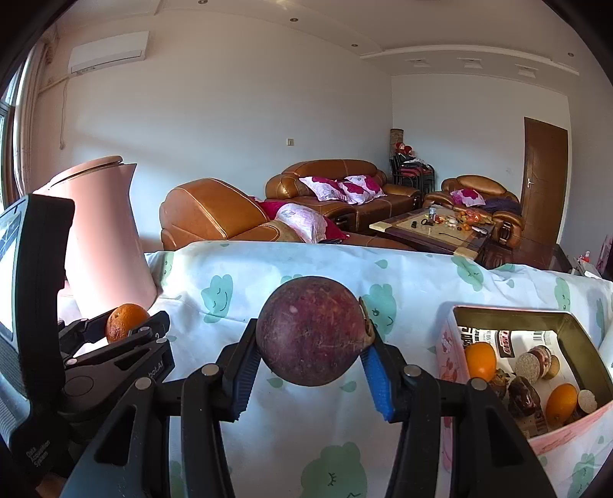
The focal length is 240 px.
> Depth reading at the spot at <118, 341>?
About 3.9 in.
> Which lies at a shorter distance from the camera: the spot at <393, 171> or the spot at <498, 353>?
The spot at <498, 353>.
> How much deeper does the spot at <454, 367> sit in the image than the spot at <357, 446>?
About 0.8 in.
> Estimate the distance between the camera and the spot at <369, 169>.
About 129.0 in.
